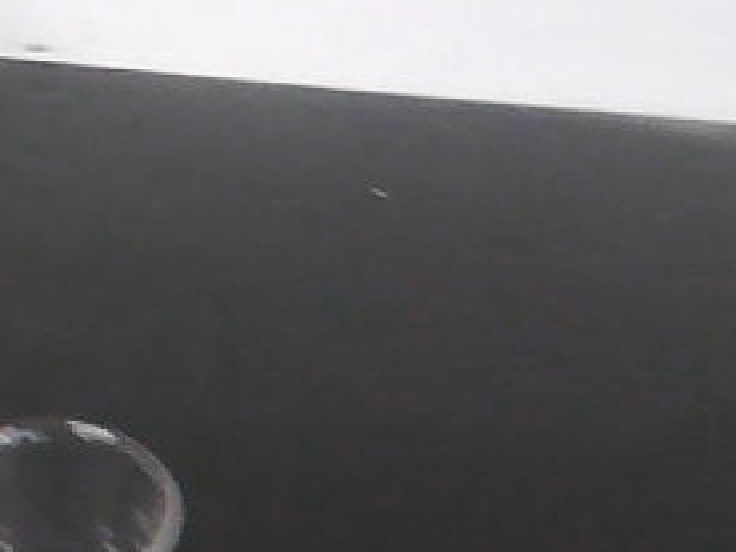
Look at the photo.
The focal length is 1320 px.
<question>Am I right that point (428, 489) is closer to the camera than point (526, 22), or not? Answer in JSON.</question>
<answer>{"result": true}</answer>
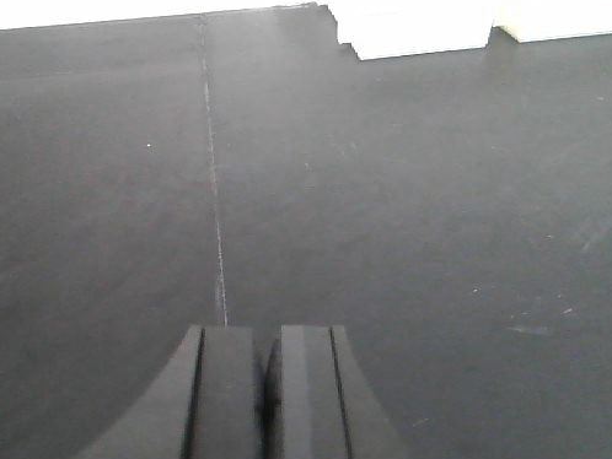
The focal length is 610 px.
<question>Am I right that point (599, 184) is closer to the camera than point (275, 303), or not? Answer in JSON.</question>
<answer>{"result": false}</answer>
